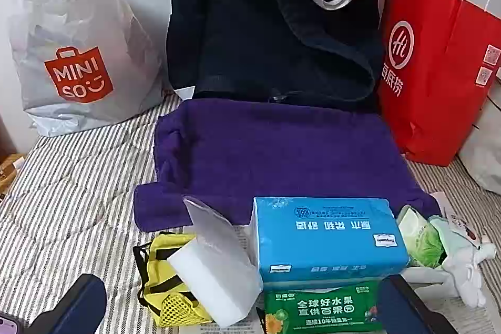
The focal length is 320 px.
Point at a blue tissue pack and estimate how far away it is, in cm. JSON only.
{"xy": [309, 242], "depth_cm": 29.6}
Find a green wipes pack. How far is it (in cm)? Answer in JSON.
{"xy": [345, 309], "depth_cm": 29.8}
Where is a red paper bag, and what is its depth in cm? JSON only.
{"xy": [444, 46], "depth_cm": 35.1}
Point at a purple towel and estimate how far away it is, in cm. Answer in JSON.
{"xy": [225, 152], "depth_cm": 46.3}
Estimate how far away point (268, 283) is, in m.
0.302
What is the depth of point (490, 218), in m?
0.408
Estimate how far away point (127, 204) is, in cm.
39.5
